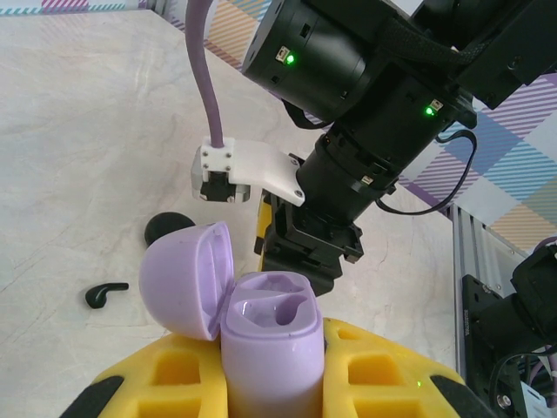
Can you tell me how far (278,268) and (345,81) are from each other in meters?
0.129

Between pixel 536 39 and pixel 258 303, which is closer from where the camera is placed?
pixel 258 303

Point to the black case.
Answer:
(169, 228)

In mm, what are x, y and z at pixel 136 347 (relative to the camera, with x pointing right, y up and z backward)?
(-101, -101, -249)

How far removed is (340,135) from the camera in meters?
0.215

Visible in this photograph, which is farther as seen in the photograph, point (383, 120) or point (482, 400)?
point (482, 400)

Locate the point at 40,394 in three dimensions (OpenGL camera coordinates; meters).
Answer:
(-0.143, -0.113, -0.208)

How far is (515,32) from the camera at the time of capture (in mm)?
146

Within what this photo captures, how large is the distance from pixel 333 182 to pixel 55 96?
1.148 ft

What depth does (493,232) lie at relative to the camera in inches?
26.77

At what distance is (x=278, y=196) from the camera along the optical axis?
0.253 metres

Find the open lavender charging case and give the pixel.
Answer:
[268,324]

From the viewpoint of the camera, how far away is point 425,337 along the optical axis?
0.392 m

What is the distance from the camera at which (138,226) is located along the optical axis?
32.0 cm

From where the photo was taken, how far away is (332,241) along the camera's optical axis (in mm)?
225

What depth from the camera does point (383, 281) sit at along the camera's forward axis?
1.393ft

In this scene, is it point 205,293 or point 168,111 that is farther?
point 168,111

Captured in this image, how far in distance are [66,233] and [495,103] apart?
12.42 inches

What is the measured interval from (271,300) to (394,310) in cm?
37.0

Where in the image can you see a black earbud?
(96, 297)
